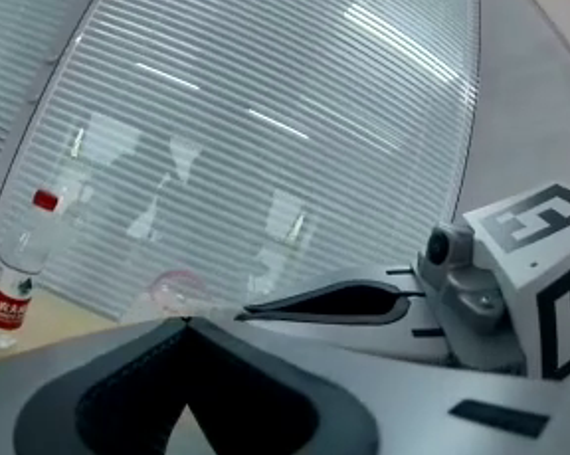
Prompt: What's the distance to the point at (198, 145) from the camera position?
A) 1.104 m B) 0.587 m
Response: B

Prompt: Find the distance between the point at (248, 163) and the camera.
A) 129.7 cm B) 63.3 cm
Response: B

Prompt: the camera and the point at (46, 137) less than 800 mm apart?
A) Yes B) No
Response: A

